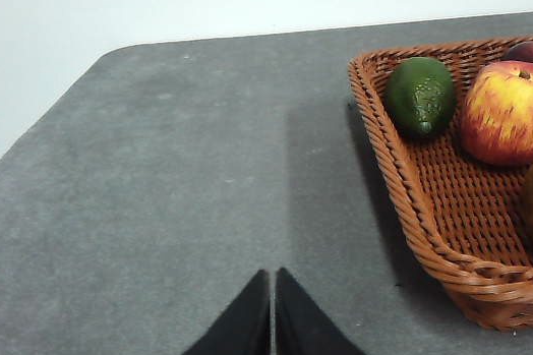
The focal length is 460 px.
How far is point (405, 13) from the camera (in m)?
0.690
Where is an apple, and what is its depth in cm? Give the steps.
Location: (517, 107)
Edge pixels: (505, 165), (526, 62)
Span in the image = √((526 - 505)² + (165 - 62)²) = 105 px
Physical span ≈ 7.4 cm
Distance from the camera = focal length × physical span / span in the image = 460 × 7.4 / 105 = 32.4 cm
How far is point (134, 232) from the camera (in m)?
0.331
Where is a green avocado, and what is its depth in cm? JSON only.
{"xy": [420, 94], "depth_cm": 35.5}
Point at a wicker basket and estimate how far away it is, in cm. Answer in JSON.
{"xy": [454, 200], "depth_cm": 31.4}
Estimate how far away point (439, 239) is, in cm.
20.9
